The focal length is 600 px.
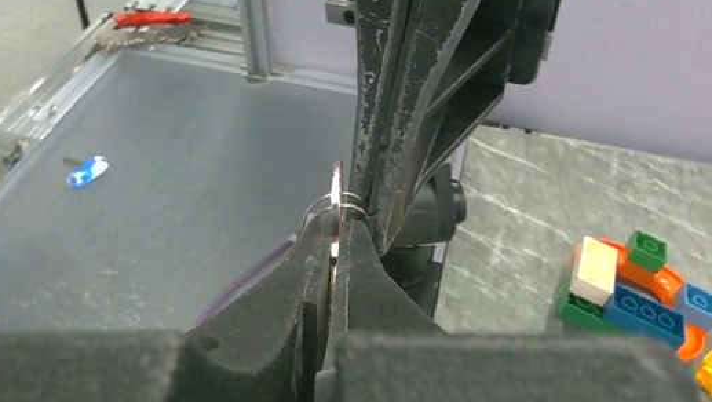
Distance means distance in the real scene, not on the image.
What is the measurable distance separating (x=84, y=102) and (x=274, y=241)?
1.155 feet

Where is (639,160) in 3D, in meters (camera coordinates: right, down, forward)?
(0.349, -0.050, 0.728)

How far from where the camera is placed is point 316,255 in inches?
4.54

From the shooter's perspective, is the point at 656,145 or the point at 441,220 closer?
the point at 441,220

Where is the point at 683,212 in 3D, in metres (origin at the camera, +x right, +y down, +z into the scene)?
(0.370, 0.013, 0.671)

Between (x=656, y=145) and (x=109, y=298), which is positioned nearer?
(x=109, y=298)

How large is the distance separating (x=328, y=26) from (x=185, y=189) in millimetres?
278

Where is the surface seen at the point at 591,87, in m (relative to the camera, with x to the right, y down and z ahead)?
(0.292, -0.141, 0.730)

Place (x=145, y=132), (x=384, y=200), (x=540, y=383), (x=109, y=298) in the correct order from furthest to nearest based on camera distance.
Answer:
1. (x=145, y=132)
2. (x=109, y=298)
3. (x=384, y=200)
4. (x=540, y=383)

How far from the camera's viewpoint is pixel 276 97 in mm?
786

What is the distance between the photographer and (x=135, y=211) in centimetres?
65.2

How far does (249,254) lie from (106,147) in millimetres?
246

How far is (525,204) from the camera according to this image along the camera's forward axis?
675 mm

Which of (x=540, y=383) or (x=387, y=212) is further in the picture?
(x=387, y=212)

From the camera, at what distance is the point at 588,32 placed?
2.231 feet

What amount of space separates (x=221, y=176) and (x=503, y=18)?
0.549m

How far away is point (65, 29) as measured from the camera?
7.393 feet

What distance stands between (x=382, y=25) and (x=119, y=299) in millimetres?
505

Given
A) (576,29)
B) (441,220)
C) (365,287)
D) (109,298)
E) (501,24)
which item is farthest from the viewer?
(576,29)

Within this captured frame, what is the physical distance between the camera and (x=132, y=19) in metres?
0.895

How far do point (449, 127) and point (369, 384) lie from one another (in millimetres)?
160

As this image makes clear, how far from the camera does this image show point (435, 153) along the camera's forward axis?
7.22 inches

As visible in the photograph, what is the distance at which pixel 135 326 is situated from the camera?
560 millimetres
